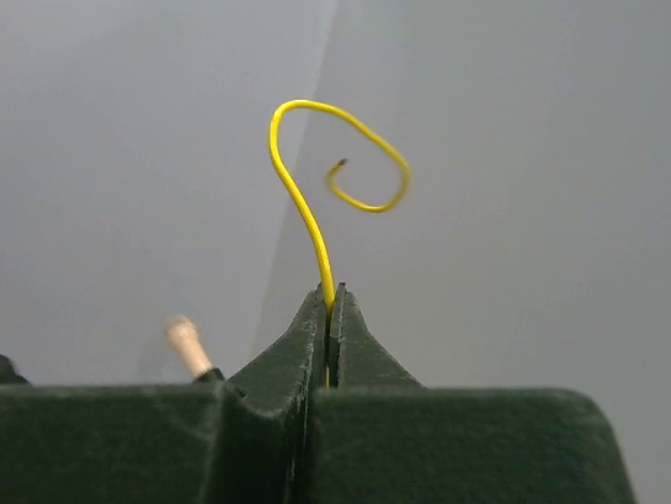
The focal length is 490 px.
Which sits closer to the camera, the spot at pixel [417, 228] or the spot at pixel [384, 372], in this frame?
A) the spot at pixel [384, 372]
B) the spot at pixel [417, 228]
A
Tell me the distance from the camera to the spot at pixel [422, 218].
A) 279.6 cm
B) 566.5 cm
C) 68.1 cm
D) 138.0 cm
C
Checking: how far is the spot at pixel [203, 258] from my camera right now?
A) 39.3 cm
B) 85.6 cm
B
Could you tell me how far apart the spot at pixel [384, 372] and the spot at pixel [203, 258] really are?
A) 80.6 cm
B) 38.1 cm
A
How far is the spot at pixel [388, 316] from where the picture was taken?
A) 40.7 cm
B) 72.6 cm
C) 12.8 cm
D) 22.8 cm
B
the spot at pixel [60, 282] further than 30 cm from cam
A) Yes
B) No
A
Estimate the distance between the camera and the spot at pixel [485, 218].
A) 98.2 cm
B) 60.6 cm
B
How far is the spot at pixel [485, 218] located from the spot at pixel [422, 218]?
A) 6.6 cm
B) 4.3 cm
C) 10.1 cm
C
